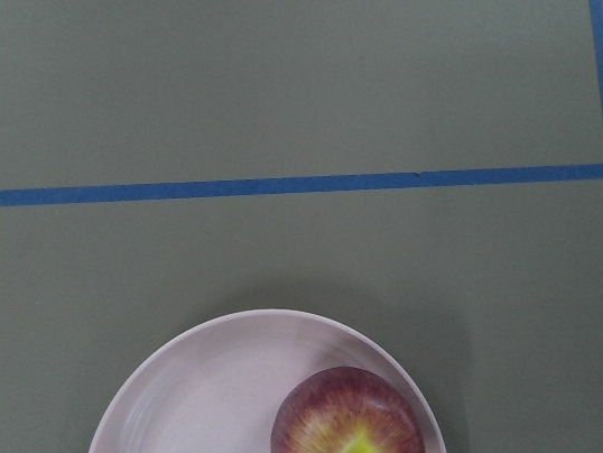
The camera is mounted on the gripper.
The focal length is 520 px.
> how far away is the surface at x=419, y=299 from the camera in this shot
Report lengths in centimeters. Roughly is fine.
33 cm
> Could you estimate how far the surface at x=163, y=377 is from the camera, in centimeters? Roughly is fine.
29 cm
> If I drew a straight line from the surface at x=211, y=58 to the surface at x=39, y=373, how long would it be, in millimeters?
218 mm
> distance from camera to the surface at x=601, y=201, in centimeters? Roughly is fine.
34 cm
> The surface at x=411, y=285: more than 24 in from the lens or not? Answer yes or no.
no
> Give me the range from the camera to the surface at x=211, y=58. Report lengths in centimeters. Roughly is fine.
33 cm
